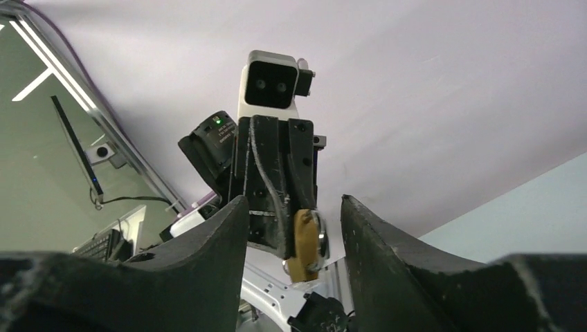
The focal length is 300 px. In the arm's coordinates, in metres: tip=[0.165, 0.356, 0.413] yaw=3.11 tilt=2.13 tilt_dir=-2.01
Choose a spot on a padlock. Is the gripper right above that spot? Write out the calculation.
Padlock: at (304, 242)
Spot straight below the gripper: (314, 230)
Gap right in the picture ~ -0.007 m
Gap up in the picture ~ -0.002 m
Picture right, in the arm's axes = (cos(yaw), sin(yaw)) = (cos(3.11), sin(3.11)) = (-1.000, 0.032)
Picture up, in the arm's axes = (-sin(yaw), cos(yaw)) = (-0.032, -1.000)
Move = gap right * picture right + gap up * picture up = -0.007 * (-1.000, 0.032) + (-0.002) * (-0.032, -1.000) = (0.007, 0.002) m
Target = tip + move = (0.165, 0.356) + (0.007, 0.002) = (0.172, 0.358) m
Distance to move = sqrt(0.007**2 + 0.002**2) = 0.007 m
Lined up (within 0.02 m)? 0.007 < 0.02, so yes
